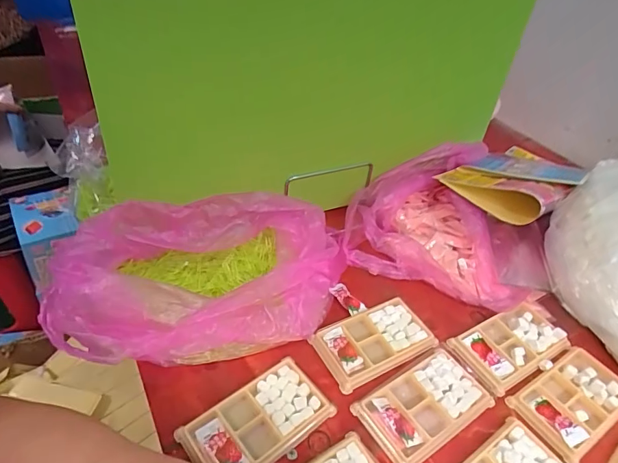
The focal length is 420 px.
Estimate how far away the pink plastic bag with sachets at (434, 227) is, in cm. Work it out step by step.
Endpoints: (345, 227), (545, 227)
True size ~ 30.1 cm
Apparent size = 545 - 345 = 200 px
Depth = focal length * true size / apparent size = 420 * 30.1 / 200 = 63.2 cm
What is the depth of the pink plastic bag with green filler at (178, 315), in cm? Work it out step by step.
Endpoints: (41, 294), (344, 270)
True size ~ 36.2 cm
Apparent size = sqrt((344 - 41)**2 + (294 - 270)**2) = 304 px
Depth = focal length * true size / apparent size = 420 * 36.2 / 304 = 50.0 cm
